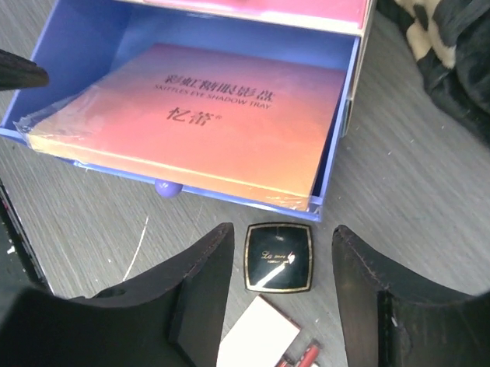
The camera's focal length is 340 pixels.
Prompt: Planning a pinch grasp on the black compact: how wide is it?
Response: Around 6.4 cm.

Prompt: How far from the black compact near (278, 241) is the blue drawer near (98, 33)?
Response: Around 24.2 cm.

Prompt: Guess how far the black compact is from the lens.
Response: Around 32.1 cm.

